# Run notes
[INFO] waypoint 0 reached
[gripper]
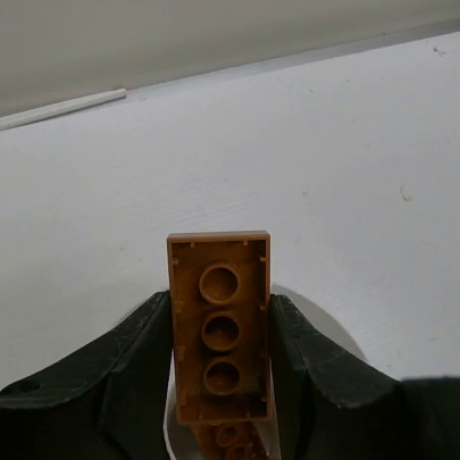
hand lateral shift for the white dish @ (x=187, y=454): 14 mm to the left.
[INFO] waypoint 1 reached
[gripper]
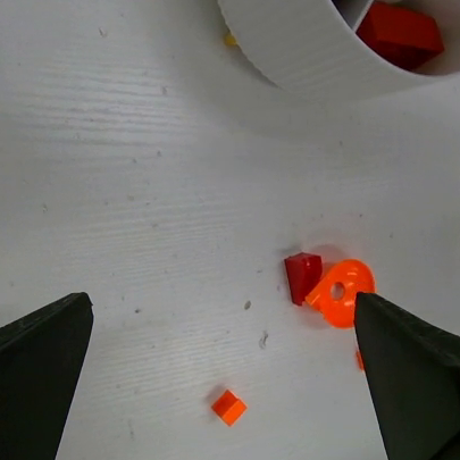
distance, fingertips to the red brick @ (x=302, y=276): 142 mm.
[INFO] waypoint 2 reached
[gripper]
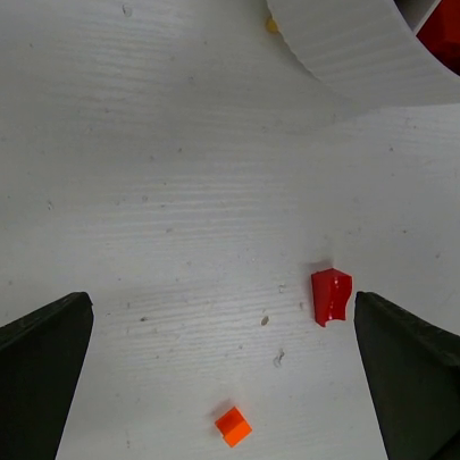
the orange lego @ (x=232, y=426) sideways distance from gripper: 3 mm to the right.
